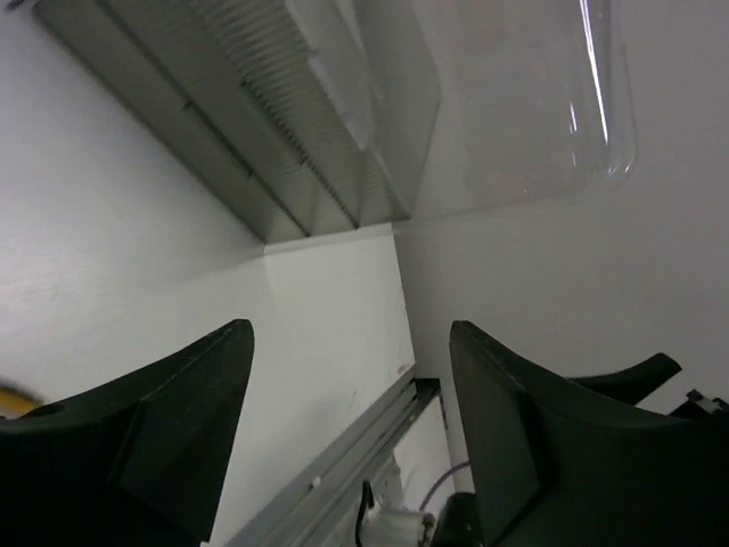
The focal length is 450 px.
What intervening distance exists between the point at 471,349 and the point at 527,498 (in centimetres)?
4.6

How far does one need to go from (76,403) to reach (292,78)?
0.807 feet

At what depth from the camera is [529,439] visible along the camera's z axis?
0.257ft

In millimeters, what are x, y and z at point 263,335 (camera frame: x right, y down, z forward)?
(-97, 52, 414)

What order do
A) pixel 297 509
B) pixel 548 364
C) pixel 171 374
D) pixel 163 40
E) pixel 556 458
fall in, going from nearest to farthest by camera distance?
pixel 556 458
pixel 171 374
pixel 163 40
pixel 297 509
pixel 548 364

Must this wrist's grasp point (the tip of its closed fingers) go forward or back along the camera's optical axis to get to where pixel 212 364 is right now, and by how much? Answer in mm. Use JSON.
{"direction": "back", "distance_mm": 39}

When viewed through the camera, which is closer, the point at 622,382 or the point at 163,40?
the point at 163,40

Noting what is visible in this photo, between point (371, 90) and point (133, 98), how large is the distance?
0.563 feet

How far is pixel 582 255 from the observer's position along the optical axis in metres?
0.642

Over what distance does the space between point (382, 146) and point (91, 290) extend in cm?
21.8

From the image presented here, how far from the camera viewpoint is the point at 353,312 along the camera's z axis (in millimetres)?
573

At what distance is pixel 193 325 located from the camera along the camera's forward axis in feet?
1.127

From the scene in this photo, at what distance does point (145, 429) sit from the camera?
0.077 m

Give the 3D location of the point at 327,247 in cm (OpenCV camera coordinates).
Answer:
(-4.8, -3.8, 53.3)

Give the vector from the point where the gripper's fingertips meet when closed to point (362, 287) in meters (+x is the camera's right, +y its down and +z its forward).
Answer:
(-0.001, -0.005, 0.455)

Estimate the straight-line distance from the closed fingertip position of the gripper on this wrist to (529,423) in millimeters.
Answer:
80

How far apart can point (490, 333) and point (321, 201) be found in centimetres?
45.0

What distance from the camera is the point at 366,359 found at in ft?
1.932

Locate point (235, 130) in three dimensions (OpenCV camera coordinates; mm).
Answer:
(-94, -106, 315)

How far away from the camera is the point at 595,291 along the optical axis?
642mm

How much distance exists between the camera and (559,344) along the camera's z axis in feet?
2.206

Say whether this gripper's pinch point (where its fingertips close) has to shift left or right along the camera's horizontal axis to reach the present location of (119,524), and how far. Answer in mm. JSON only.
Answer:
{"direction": "left", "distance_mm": 35}

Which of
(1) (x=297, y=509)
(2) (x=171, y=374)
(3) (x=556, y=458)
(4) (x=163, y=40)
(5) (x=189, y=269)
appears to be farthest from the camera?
(1) (x=297, y=509)

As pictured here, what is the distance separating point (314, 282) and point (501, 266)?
1.075ft

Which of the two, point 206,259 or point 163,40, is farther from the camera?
point 206,259

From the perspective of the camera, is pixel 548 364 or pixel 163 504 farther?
pixel 548 364

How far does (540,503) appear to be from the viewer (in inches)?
2.92
